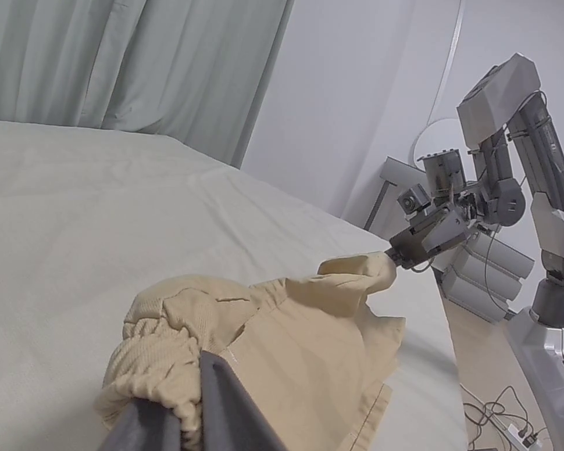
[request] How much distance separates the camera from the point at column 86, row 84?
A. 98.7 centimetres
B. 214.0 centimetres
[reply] A
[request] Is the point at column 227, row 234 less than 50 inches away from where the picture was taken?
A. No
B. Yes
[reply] B
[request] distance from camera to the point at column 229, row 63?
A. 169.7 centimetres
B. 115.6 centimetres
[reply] A
